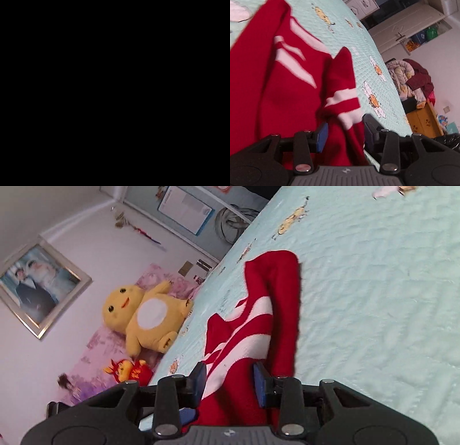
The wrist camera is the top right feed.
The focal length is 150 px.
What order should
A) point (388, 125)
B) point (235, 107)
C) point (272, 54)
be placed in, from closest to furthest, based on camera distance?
1. point (235, 107)
2. point (272, 54)
3. point (388, 125)

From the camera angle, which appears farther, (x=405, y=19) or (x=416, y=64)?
(x=405, y=19)

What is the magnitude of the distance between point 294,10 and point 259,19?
0.587ft

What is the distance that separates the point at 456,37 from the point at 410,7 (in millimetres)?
1343

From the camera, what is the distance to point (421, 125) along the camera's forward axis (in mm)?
1377

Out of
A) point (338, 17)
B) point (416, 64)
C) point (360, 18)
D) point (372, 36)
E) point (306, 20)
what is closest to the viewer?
point (306, 20)

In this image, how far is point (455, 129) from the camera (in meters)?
1.470

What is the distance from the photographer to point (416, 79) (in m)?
1.516

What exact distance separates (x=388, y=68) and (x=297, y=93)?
5.497ft

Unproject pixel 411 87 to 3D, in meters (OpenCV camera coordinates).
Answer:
(0.717, -0.059, 1.484)

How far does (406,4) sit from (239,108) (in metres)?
4.896

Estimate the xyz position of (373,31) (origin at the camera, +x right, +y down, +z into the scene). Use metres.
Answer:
(0.634, -1.396, 3.084)

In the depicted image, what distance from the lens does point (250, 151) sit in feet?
0.213

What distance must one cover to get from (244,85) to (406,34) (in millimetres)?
2789

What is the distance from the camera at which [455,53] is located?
6.136 feet

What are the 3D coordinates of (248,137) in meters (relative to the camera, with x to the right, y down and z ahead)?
(-0.091, 0.043, 0.112)

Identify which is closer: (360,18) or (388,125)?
(388,125)

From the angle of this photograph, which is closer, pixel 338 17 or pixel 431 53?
pixel 338 17

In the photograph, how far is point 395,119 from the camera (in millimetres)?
628

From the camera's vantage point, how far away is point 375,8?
204.2 cm

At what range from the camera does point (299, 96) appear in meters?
0.174

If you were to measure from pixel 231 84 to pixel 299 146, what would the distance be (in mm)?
101

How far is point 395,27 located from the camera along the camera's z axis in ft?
8.802
